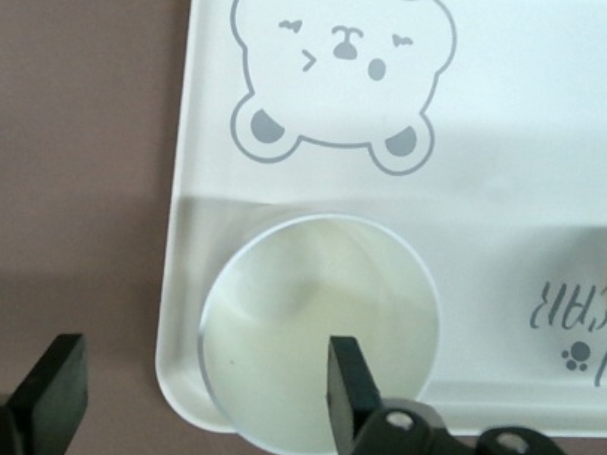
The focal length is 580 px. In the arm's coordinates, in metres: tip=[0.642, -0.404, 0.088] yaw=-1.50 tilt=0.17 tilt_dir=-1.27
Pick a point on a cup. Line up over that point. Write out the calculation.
Cup: at (321, 275)
Where the gripper would land: (201, 364)
Gap right in the picture ≈ 0.059 m
Gap up in the picture ≈ 0.008 m
Picture right, in the arm's axes = (cos(yaw), sin(yaw)) = (cos(-1.50), sin(-1.50)) = (0.071, -0.997)
Picture up, in the arm's axes = (-sin(yaw), cos(yaw)) = (0.997, 0.071)
Move = gap right × picture right + gap up × picture up = 0.059 × (0.071, -0.997) + 0.008 × (0.997, 0.071) = (0.012, -0.058) m
Goal = tip + move = (0.642, -0.404) + (0.012, -0.058) = (0.654, -0.462) m
Length of the move = √(0.012² + (-0.058)²) = 0.059 m
Lined up before moving (within 0.02 m)? 0.059 ≥ 0.02, so no
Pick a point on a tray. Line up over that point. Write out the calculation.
Tray: at (524, 129)
Where the gripper would land: (201, 364)
Gap right in the picture ≈ 0.159 m
Gap up in the picture ≈ 0.069 m
Picture right, in the arm's axes = (cos(yaw), sin(yaw)) = (cos(-1.50), sin(-1.50)) = (0.071, -0.997)
Picture up, in the arm's axes = (-sin(yaw), cos(yaw)) = (0.997, 0.071)
Move = gap right × picture right + gap up × picture up = 0.159 × (0.071, -0.997) + 0.069 × (0.997, 0.071) = (0.080, -0.154) m
Goal = tip + move = (0.642, -0.404) + (0.080, -0.154) = (0.722, -0.558) m
Length of the move = √(0.080² + (-0.154)²) = 0.174 m
Lined up before moving (within 0.02 m)? 0.174 ≥ 0.02, so no
